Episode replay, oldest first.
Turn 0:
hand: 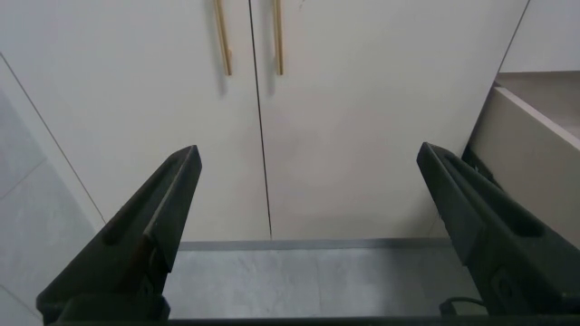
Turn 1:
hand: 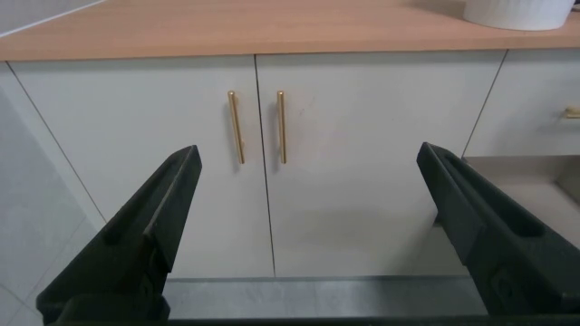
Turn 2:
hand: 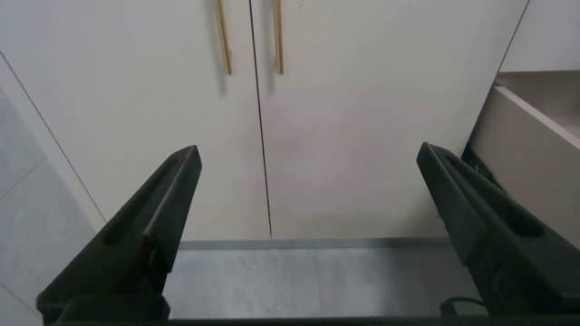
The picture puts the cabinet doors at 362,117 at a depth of 52.8 cm.
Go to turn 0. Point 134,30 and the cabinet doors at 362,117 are 38.6 cm apart.
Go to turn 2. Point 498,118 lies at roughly 50.7 cm from the camera.
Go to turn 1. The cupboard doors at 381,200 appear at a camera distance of 65.7 cm.
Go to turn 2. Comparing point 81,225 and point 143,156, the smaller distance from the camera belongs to point 143,156.
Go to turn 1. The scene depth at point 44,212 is 56.6 cm.
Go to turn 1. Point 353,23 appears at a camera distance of 48.9 cm.
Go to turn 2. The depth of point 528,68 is 47.7 cm.
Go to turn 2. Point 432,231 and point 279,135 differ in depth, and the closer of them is point 279,135.
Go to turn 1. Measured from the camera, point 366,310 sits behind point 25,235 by 32.7 cm.
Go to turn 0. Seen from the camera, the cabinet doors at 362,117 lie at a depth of 52.6 cm.
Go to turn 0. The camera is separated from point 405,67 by 47.0 cm.
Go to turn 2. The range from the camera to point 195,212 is 67.0 cm.
